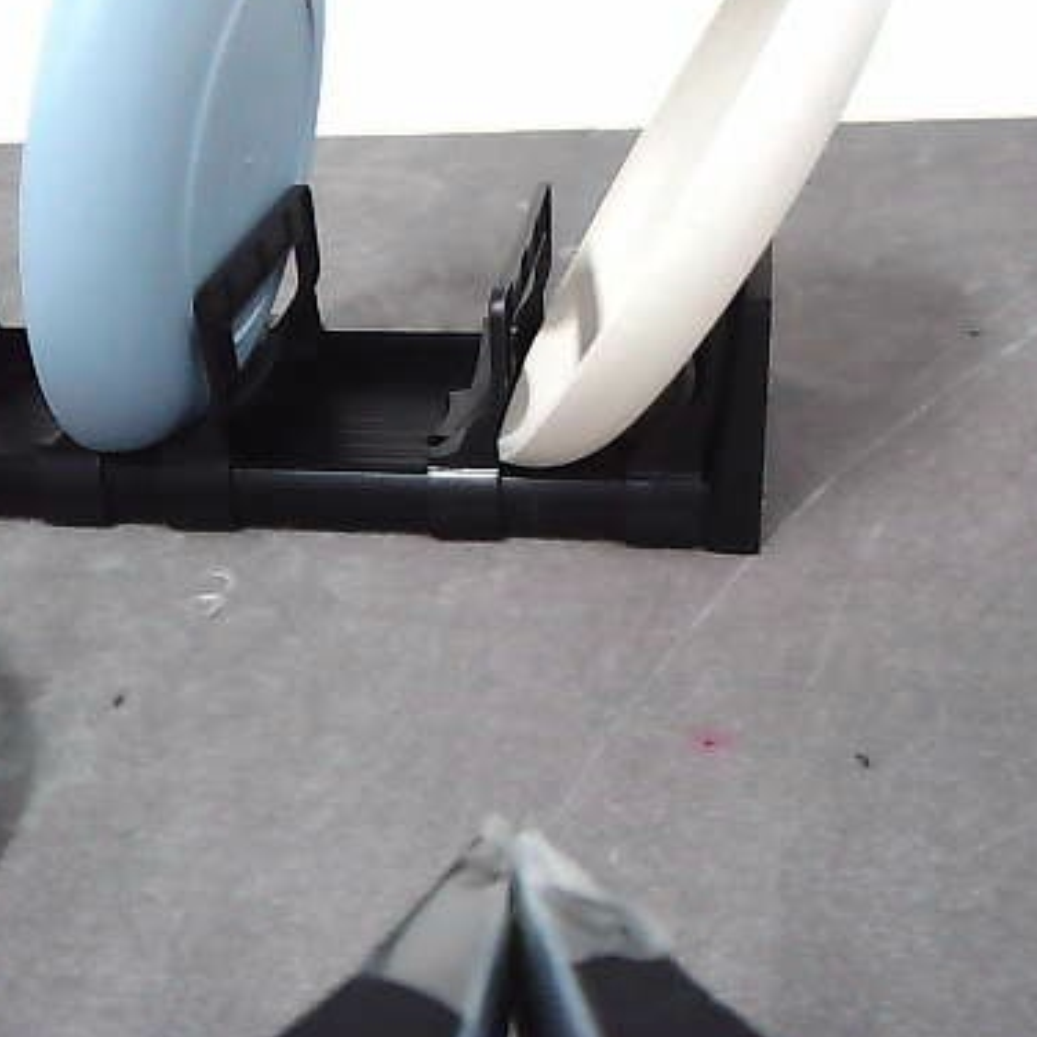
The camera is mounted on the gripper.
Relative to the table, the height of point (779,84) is 0.138 m.
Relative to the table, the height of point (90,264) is 0.102 m.
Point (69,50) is 0.151 m above the table.
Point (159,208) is 0.109 m above the table.
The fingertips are 0.115 m off the table.
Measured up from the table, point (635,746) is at 0.000 m.
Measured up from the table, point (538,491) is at 0.016 m.
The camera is 0.217 m above the table.
